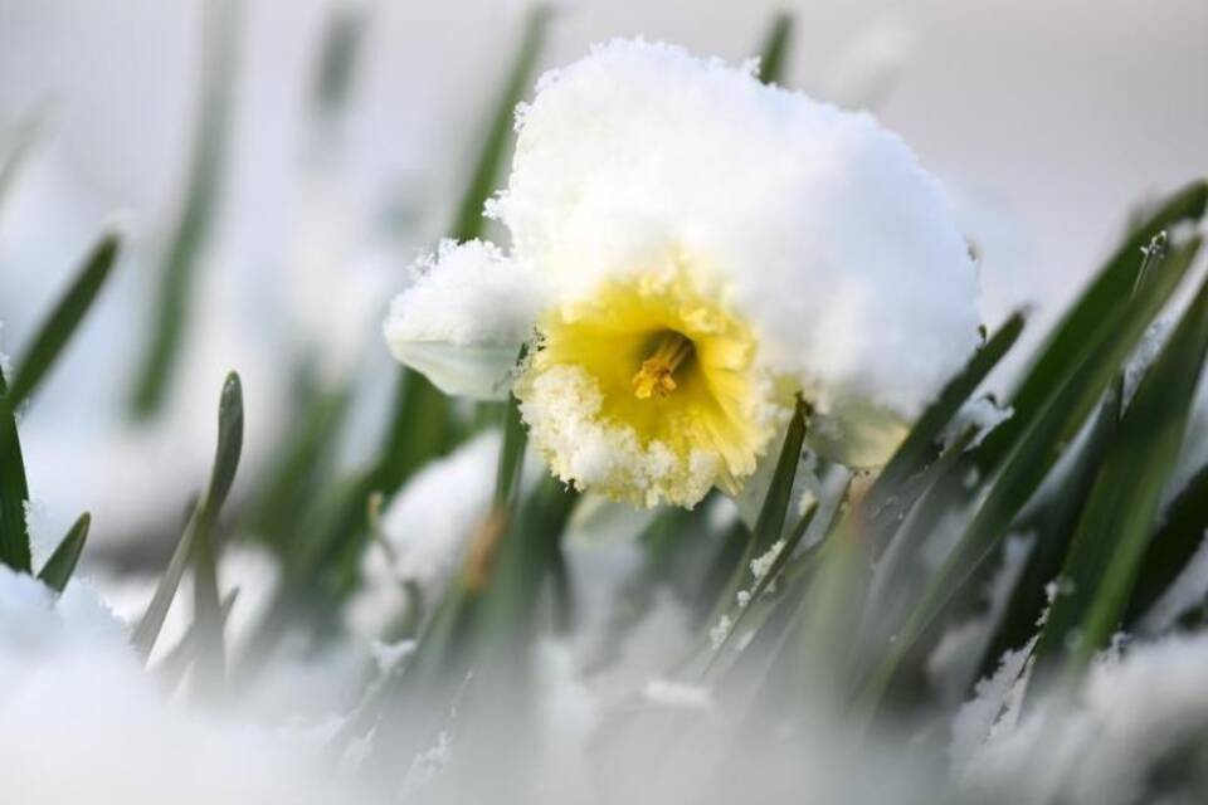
Q1. how wide is the snow cap on flower near column 721, row 272, more than 1 in? Write 1 for yes and 0 for no.
A1. 1

Q2. How wide do my fingers need to spread to hold the white petal near column 464, row 318?
A2. about 0.9 in

Q3. What distance is the white petal near column 464, row 318 from the camera at?
A3. about 12.4 in

Q4. What's the distance from my viewpoint to the snow cap on flower near column 721, row 272?
A4. about 11.6 in

